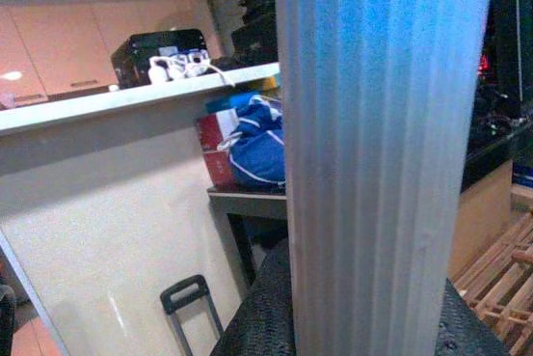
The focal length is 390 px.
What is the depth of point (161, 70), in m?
1.297
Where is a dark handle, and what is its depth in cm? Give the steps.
Pixel: (170, 306)
Endpoints: (163, 304), (206, 281)
Apparent size = √((206 - 163)² + (304 - 281)²) = 49 px
Physical size ≈ 14.0 cm
Distance = focal length · physical size / apparent size = 390 · 14.0 / 49 = 111.4 cm
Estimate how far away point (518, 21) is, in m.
0.970
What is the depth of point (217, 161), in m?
1.191
